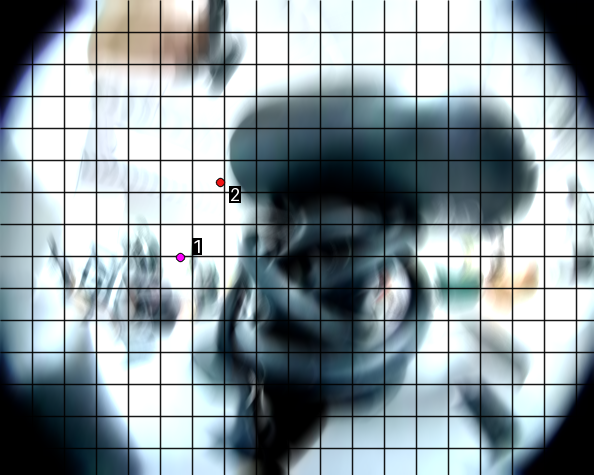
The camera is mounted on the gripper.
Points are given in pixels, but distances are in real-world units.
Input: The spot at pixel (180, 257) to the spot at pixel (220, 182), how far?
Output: 2.11 m.
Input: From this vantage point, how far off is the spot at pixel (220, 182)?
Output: 2.72 m.
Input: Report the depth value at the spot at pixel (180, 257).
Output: 2.88 m.
